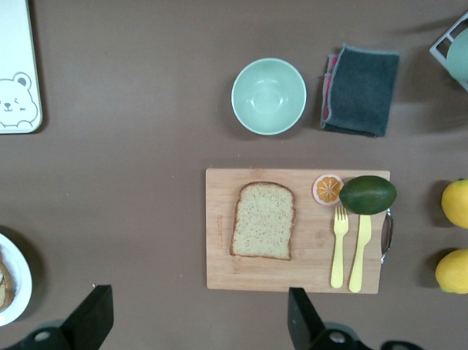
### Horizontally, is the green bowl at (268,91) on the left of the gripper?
No.

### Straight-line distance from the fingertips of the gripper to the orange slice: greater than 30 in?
No.

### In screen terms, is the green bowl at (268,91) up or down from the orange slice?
Up.

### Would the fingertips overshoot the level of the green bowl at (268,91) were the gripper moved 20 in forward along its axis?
Yes.

